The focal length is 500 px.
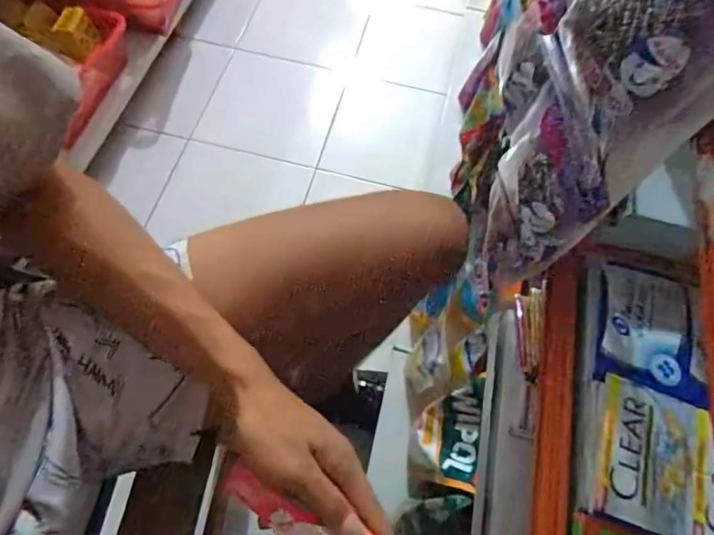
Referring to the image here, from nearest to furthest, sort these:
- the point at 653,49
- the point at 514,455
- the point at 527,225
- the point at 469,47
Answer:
1. the point at 653,49
2. the point at 527,225
3. the point at 514,455
4. the point at 469,47

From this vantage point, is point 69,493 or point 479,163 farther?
point 479,163

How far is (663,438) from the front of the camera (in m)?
0.340

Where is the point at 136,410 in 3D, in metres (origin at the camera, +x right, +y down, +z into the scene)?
(-0.179, 0.114, 0.421)

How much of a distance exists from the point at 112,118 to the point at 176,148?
0.484 ft

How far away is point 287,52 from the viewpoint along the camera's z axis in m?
1.718

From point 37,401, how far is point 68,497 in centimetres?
7.1

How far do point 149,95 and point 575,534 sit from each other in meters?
1.136

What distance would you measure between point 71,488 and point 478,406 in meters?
0.449

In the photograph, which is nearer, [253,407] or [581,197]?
[581,197]

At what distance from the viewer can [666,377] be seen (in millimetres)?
365

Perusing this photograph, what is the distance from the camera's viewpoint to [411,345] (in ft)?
2.751

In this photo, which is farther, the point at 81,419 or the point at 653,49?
the point at 81,419

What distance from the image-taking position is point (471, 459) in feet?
2.062

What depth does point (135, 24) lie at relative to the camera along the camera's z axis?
1036mm

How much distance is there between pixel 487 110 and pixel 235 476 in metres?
0.810

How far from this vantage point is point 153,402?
0.421 metres

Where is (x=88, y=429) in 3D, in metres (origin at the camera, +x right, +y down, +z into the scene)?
(-0.213, 0.127, 0.414)

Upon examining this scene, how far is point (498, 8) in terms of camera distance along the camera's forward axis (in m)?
1.023

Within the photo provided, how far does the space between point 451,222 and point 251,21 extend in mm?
1436

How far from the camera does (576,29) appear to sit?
228mm

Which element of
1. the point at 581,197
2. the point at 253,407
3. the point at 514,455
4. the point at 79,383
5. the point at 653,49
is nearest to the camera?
the point at 653,49

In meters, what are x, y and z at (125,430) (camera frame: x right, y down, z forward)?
(-0.189, 0.132, 0.425)
